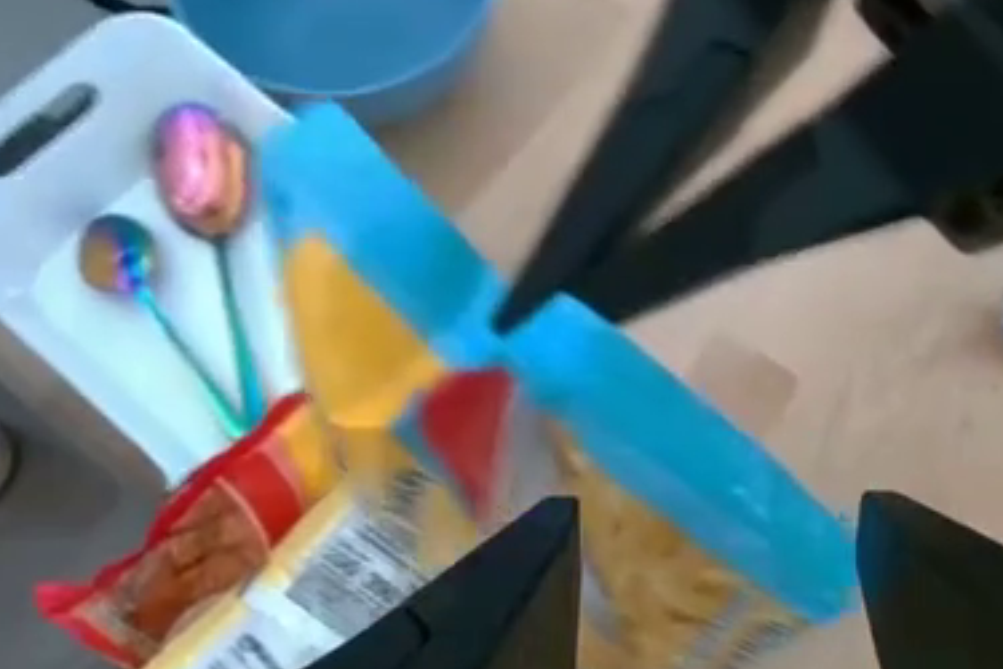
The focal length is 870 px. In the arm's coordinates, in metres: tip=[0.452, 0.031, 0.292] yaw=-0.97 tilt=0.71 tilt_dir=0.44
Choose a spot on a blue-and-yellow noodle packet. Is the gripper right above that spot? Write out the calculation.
Blue-and-yellow noodle packet: at (718, 552)
Going straight down, the gripper lands at: (694, 536)
Offset right in the image ~ 0.004 m
Offset up in the image ~ -0.003 m
Image right, in the arm's axes = (cos(yaw), sin(yaw)) = (cos(-0.97), sin(-0.97)) = (0.565, -0.825)
Image up, in the arm's axes = (-sin(yaw), cos(yaw)) = (0.825, 0.565)
Move = offset right * image right + offset up * image up = 0.004 * (0.565, -0.825) + (-0.003) * (0.825, 0.565) = (0.000, -0.005) m
Goal = tip + move = (0.452, 0.031) + (0.000, -0.005) = (0.452, 0.026) m
Distance to move = sqrt(0.000**2 + (-0.005)**2) = 0.005 m
Lined up (within 0.02 m)? 0.005 < 0.02, so yes
